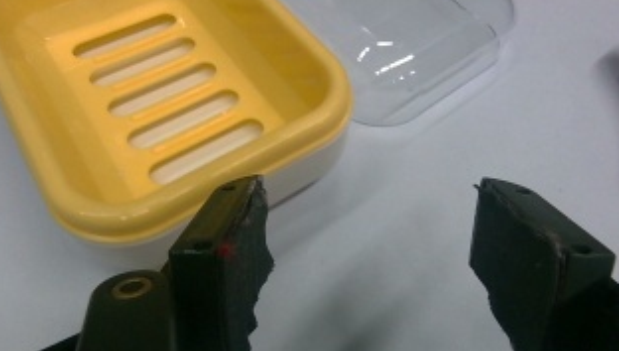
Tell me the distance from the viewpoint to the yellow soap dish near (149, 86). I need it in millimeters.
approx. 170 mm

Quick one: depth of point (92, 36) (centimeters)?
approx. 18.2 cm

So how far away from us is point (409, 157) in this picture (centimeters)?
approx. 16.5 cm

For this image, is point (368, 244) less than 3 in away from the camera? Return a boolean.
false

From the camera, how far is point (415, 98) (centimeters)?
approx. 18.3 cm

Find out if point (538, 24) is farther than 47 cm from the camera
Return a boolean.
false

